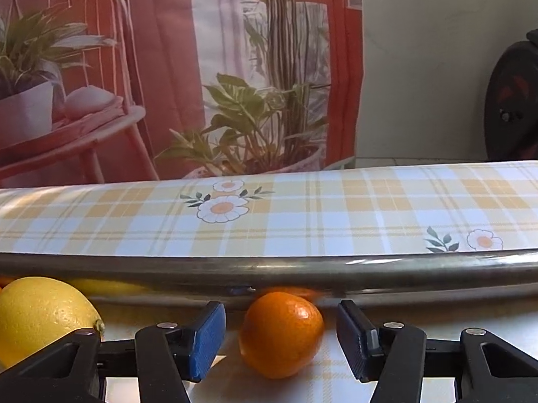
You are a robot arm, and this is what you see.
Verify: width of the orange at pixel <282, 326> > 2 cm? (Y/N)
Y
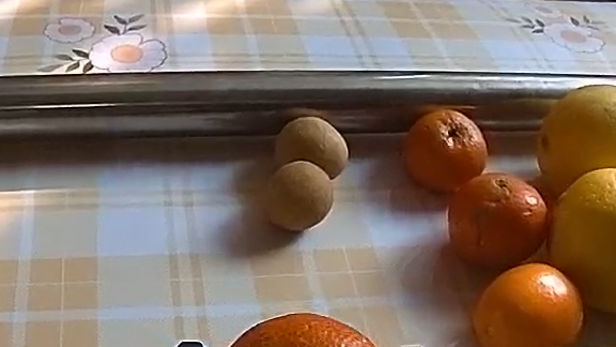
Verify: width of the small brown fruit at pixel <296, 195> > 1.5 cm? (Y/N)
Y
